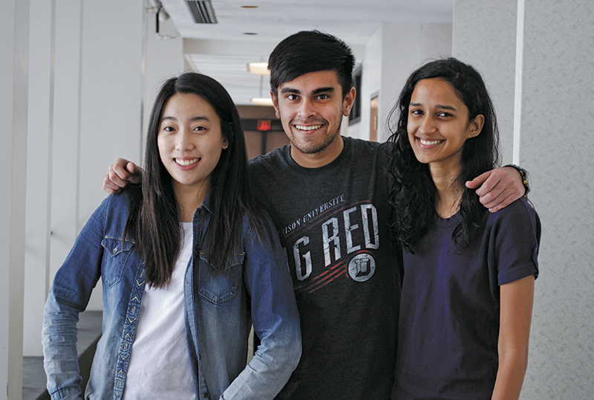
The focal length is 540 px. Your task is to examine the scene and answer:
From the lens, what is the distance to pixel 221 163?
1476mm

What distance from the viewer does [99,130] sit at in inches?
147

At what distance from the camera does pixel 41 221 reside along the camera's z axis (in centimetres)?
296

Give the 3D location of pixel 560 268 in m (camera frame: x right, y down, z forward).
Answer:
(1.07, 0.28, 2.21)

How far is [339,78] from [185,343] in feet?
2.83

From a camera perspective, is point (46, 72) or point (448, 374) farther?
point (46, 72)

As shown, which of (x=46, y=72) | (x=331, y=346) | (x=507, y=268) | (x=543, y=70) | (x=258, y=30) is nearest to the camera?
(x=507, y=268)

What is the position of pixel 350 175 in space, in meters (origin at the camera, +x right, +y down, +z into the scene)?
(0.16, -0.07, 1.59)

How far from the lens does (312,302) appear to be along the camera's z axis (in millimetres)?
1503

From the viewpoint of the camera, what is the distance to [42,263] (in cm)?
298

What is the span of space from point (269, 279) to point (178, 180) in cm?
35

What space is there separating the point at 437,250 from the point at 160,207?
28.5 inches

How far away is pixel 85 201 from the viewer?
3732 mm

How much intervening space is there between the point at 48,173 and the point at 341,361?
2.16 metres

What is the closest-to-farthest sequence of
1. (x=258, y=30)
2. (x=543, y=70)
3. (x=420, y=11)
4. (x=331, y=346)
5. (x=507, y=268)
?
(x=507, y=268) → (x=331, y=346) → (x=543, y=70) → (x=420, y=11) → (x=258, y=30)

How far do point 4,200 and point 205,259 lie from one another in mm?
732

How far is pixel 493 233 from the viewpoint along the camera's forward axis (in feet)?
4.20

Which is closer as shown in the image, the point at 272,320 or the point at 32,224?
the point at 272,320

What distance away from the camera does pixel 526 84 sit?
220 cm

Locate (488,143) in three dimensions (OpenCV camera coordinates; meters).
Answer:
(0.51, -0.15, 1.43)

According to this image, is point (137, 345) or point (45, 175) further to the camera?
point (45, 175)

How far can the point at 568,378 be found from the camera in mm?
2193

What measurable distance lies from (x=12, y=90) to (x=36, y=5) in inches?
60.4
